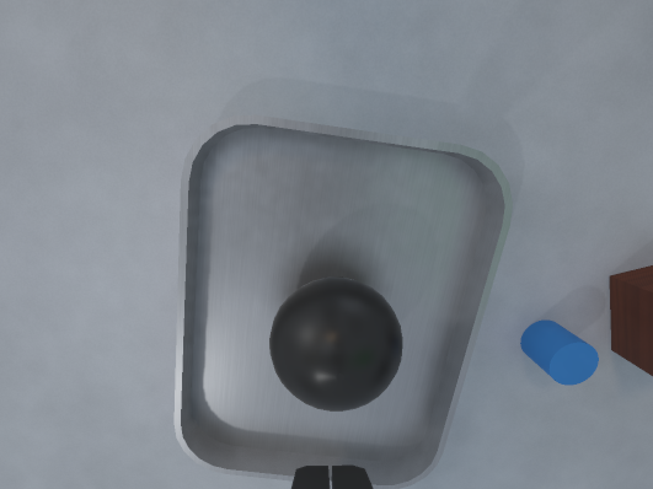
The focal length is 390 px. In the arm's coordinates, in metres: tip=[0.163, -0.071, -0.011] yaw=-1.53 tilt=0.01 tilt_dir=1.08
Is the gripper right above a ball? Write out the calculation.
Ball: at (336, 344)
Spot straight below the gripper: (323, 362)
Offset right in the image ≈ 0.004 m
Offset up in the image ≈ 0.007 m
Image right, in the arm's axes = (cos(yaw), sin(yaw)) = (cos(-1.53), sin(-1.53)) = (0.041, -0.999)
Image up, in the arm's axes = (-sin(yaw), cos(yaw)) = (0.999, 0.041)
Move = offset right · image right + offset up · image up = 0.004 · (0.041, -0.999) + 0.007 · (0.999, 0.041) = (0.007, -0.004) m
Goal = tip + move = (0.163, -0.071) + (0.007, -0.004) = (0.170, -0.075) m
Length of the move = √(0.007² + (-0.004)²) = 0.008 m
Lined up (within 0.02 m)? 0.008 < 0.02, so yes
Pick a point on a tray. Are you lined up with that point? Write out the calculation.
Tray: at (308, 230)
Spot straight below the gripper: (323, 362)
Offset right in the image ≈ -0.006 m
Offset up in the image ≈ 0.038 m
Image right, in the arm's axes = (cos(yaw), sin(yaw)) = (cos(-1.53), sin(-1.53)) = (0.041, -0.999)
Image up, in the arm's axes = (-sin(yaw), cos(yaw)) = (0.999, 0.041)
Move = offset right · image right + offset up · image up = -0.006 · (0.041, -0.999) + 0.038 · (0.999, 0.041) = (0.038, 0.008) m
Goal = tip + move = (0.163, -0.071) + (0.038, 0.008) = (0.201, -0.063) m
Length of the move = √(0.038² + 0.008²) = 0.039 m
Lined up (within 0.02 m)? 0.039 ≥ 0.02, so no
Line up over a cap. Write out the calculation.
Cap: at (560, 353)
Spot straight below the gripper: (323, 362)
Offset right in the image ≈ 0.108 m
Offset up in the image ≈ -0.012 m, ignoring height (the point only appears above the landing spot because of the viewpoint)
Image right, in the arm's axes = (cos(yaw), sin(yaw)) = (cos(-1.53), sin(-1.53)) = (0.041, -0.999)
Image up, in the arm's axes = (-sin(yaw), cos(yaw)) = (0.999, 0.041)
Move = offset right · image right + offset up · image up = 0.108 · (0.041, -0.999) + (-0.012) · (0.999, 0.041) = (-0.008, -0.108) m
Goal = tip + move = (0.163, -0.071) + (-0.008, -0.108) = (0.155, -0.179) m
Length of the move = √((-0.008)² + (-0.108)²) = 0.108 m
Lined up before the move (within 0.02 m)? 0.108 ≥ 0.02, so no
